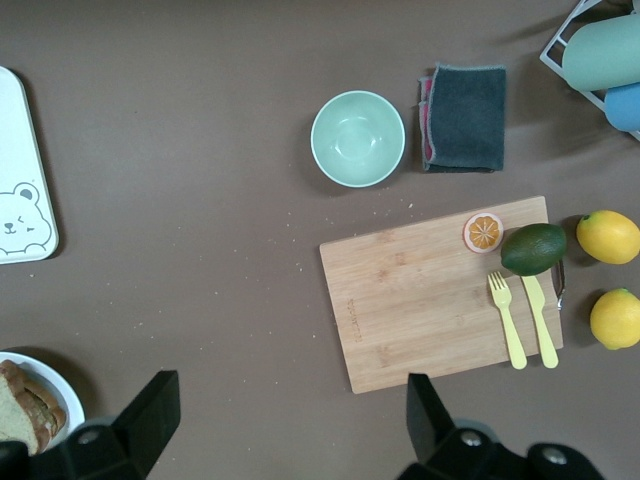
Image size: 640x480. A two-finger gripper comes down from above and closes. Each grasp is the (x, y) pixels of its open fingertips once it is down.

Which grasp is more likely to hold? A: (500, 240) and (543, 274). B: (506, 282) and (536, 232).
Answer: A

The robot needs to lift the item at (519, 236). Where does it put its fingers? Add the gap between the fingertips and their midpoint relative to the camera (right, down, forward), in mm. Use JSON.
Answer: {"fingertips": [[514, 277], [547, 218]], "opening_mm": 90, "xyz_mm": [284, 9, 523]}

